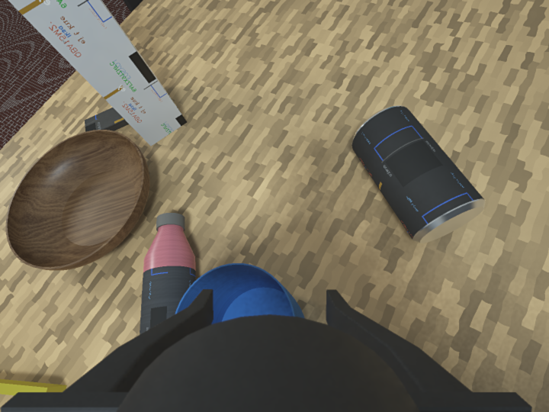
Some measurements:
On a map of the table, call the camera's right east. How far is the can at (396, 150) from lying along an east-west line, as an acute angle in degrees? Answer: 68
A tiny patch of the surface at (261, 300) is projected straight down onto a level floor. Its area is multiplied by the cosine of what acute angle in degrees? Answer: 0
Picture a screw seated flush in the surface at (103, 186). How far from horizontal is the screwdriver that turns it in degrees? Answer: 90
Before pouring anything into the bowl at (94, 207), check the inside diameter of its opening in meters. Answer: 0.175
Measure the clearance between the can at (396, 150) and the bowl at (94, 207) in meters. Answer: 0.232
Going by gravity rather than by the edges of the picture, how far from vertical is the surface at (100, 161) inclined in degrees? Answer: 61
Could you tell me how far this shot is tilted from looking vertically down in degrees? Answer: 27
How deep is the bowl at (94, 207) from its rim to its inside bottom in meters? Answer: 0.040
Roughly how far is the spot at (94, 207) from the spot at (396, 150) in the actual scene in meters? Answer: 0.366
